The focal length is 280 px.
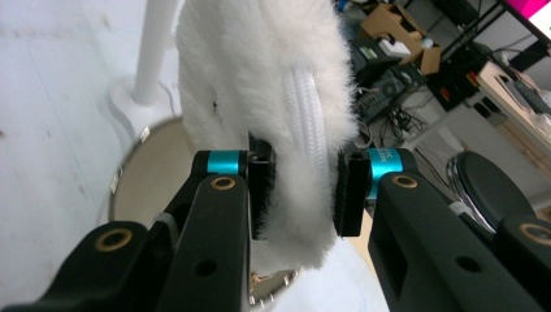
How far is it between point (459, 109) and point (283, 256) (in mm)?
1662

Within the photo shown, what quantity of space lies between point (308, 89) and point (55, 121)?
0.807 ft

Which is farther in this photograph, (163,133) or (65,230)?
(65,230)

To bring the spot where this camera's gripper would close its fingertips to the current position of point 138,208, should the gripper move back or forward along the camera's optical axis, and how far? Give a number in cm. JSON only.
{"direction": "forward", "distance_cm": 6.1}

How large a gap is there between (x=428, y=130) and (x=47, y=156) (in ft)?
5.630

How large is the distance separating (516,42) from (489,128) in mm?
1079

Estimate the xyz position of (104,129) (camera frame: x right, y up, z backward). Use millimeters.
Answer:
(-155, 24, -255)

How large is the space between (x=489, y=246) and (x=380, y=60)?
1.524 m

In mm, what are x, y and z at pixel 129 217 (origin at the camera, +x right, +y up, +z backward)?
(-85, -36, -164)

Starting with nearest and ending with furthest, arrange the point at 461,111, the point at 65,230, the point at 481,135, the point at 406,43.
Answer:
the point at 65,230 < the point at 461,111 < the point at 481,135 < the point at 406,43

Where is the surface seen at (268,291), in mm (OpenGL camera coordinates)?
(-4, -73, -152)

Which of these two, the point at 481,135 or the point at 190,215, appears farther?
the point at 481,135

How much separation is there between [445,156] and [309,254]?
2.160 metres

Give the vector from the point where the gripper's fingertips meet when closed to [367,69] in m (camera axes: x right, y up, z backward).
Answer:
(0.454, 0.440, -1.306)

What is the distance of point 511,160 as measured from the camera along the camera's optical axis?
154.2 centimetres

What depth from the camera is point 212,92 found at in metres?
0.129

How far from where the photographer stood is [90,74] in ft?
0.915

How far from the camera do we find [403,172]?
0.080 metres

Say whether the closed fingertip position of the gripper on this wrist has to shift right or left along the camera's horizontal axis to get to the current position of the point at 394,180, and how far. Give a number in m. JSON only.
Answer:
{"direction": "right", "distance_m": 0.023}

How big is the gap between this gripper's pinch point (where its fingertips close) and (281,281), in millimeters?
75

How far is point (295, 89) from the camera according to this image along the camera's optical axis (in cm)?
9.5

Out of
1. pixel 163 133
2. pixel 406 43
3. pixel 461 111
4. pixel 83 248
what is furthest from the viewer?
pixel 406 43

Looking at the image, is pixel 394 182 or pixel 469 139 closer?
pixel 394 182

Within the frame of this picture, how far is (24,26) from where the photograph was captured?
10.80 inches

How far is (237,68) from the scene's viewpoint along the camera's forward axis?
0.330 ft

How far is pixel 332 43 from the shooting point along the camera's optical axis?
9.9 cm

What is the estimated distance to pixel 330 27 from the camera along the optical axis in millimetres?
100
